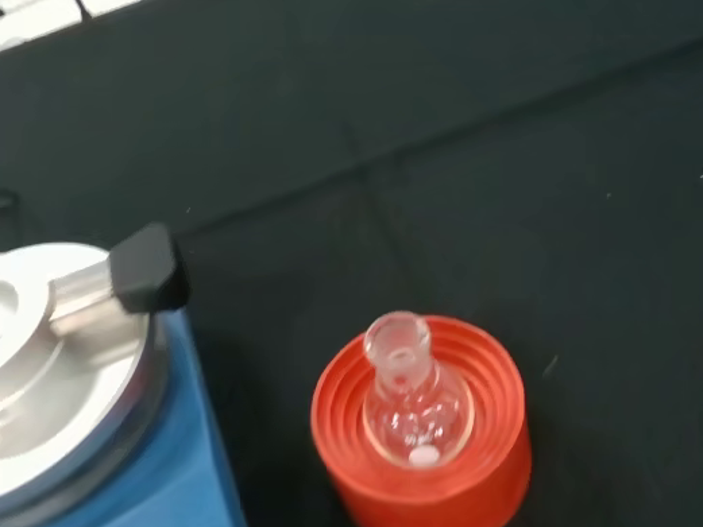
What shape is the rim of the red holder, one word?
Round

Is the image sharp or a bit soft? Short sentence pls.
It's a bit soft and blurry overall.

From the red ribbed stand at column 427, row 520, how far is the round-bottom flask at column 412, row 400?
about 49 mm

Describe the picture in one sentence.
A small clear glass flask sits in a red ribbed holder on a black surface, next to a blue device with a shiny metal top and a black handle or knob at the left edge.

